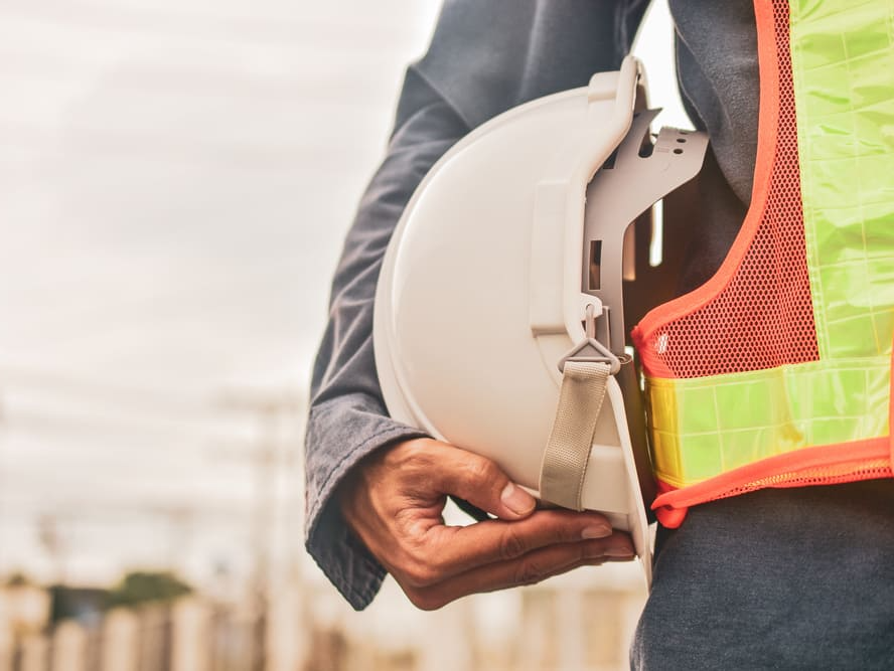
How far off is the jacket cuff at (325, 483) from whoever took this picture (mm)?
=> 885mm
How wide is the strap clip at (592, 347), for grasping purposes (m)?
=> 0.035m
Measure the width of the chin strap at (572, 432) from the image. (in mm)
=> 21mm
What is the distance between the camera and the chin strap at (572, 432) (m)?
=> 0.784m
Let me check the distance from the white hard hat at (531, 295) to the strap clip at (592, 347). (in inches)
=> 2.1in
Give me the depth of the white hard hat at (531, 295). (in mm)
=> 801mm
